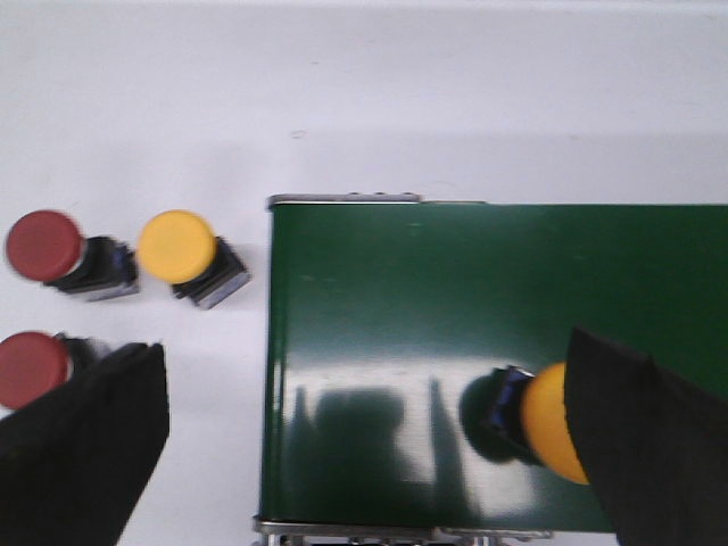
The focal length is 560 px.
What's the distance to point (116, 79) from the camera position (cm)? about 38.7 cm
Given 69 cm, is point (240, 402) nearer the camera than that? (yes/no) yes
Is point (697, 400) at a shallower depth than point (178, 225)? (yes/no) yes
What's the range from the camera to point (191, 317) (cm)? about 34.0 cm
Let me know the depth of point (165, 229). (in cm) about 27.7 cm
